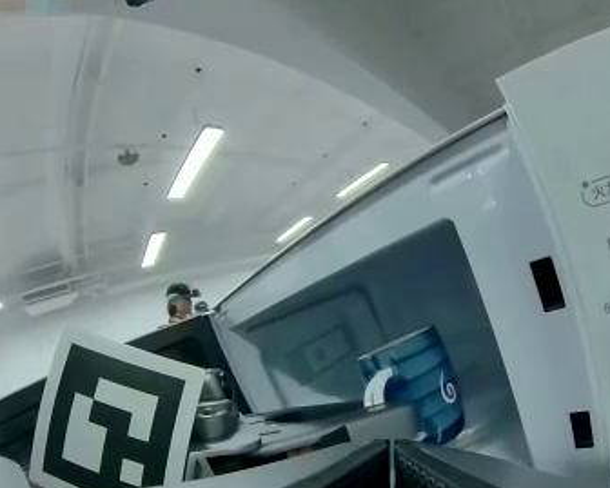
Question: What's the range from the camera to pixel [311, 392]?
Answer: 1.2ft.

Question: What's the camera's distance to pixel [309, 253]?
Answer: 0.6ft.

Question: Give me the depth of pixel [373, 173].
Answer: 16.9ft.

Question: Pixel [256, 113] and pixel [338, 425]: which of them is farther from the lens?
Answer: Pixel [256, 113].

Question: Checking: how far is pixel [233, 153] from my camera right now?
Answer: 12.9ft.

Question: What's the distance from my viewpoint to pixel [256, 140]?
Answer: 12.7ft.

